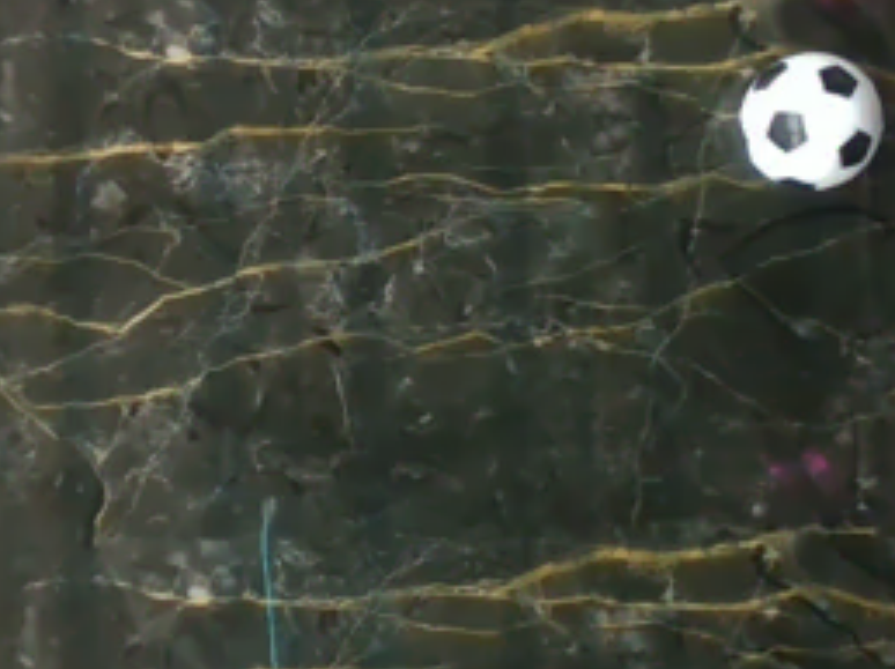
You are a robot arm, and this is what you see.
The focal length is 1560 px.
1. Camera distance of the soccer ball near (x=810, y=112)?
39.0 cm
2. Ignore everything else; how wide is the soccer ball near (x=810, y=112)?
3.4 cm
